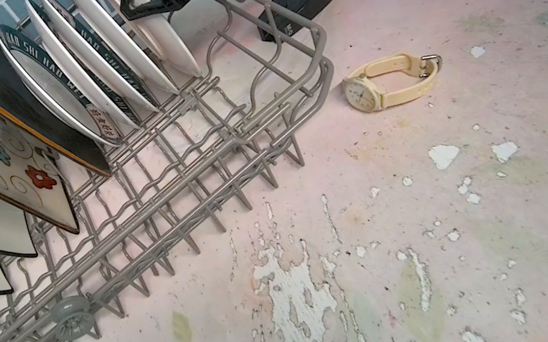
how far is point (192, 336) from point (239, 21) in real life
Spell it out.
Thirty-four centimetres
Point (192, 336) — depth? Spell it out.
Thirty-three centimetres
Does point (227, 9) appear closer to the camera than point (411, 140) in this picture? (yes/no)
No
ok so point (239, 21) and point (154, 332), which one is further away from the camera in this shot
Point (239, 21)
